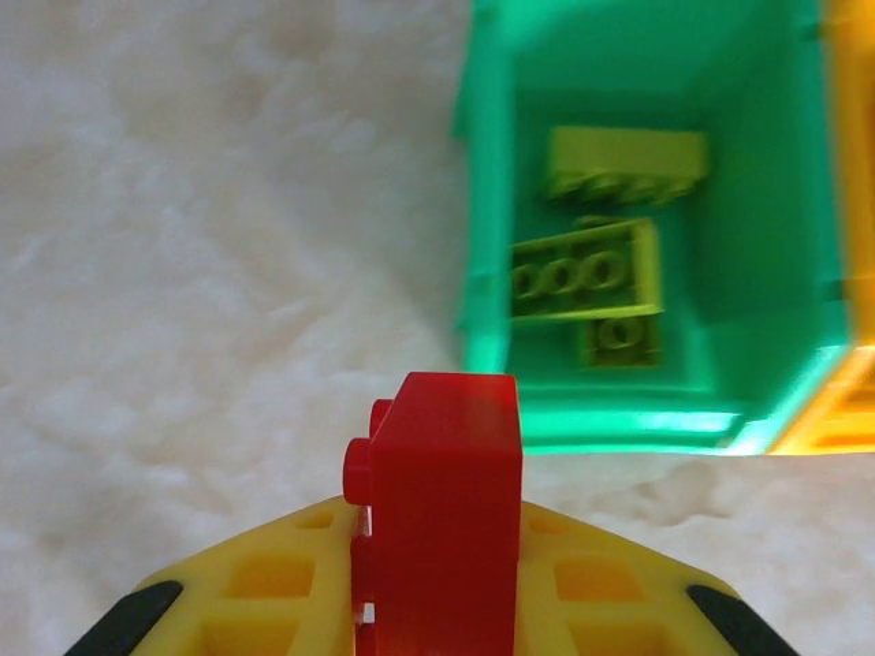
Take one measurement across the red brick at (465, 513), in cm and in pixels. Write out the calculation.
Real span ≈ 1.8 cm
Edges: (371, 513), (520, 513)
Span in the image = 520 − 371 = 149 px
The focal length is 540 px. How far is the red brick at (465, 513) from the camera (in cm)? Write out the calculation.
Depth = focal length × real span / span in the image = 540 × 1.8 / 149 = 6.5 cm
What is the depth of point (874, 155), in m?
0.17
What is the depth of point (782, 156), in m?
0.19
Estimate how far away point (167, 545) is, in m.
0.22
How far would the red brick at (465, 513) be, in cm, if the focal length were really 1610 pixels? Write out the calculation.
Depth = focal length × real span / span in the image = 1610 × 1.8 / 149 = 19.4 cm
